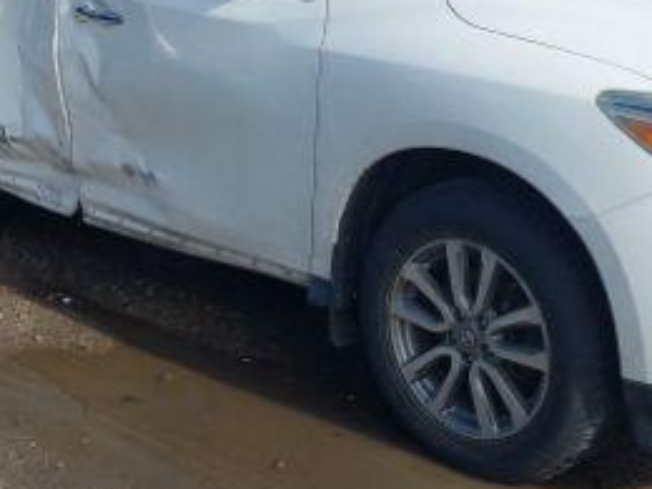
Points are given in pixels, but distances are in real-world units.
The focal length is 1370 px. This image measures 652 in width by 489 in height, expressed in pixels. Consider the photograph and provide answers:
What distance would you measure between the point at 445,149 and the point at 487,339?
524 millimetres

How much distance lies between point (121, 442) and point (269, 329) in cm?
103

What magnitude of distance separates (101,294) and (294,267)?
149cm

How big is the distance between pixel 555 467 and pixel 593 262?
602 mm

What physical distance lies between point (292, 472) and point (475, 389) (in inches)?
23.1

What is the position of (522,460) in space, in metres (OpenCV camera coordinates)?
(0.52, 0.57, 3.64)

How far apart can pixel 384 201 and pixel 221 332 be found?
1.26 metres

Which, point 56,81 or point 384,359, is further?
point 56,81

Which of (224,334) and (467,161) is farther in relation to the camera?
(224,334)

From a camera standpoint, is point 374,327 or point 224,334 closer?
point 374,327

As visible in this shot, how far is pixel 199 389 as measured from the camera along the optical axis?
14.7ft

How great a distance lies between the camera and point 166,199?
4503mm

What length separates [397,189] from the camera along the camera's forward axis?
3.90 meters

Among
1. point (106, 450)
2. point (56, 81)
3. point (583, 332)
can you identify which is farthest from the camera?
point (56, 81)

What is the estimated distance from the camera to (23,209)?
253 inches

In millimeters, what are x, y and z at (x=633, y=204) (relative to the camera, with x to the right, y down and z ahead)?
(727, -95, 3208)

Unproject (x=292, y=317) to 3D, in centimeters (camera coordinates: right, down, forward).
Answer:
(-13, 27, 516)

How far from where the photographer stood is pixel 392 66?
12.1ft

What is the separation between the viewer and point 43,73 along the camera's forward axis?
4.87 meters

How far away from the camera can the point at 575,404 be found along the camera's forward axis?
347cm

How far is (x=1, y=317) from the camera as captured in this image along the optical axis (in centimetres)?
516

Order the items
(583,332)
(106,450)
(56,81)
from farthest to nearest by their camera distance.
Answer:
1. (56,81)
2. (106,450)
3. (583,332)

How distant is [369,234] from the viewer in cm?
398
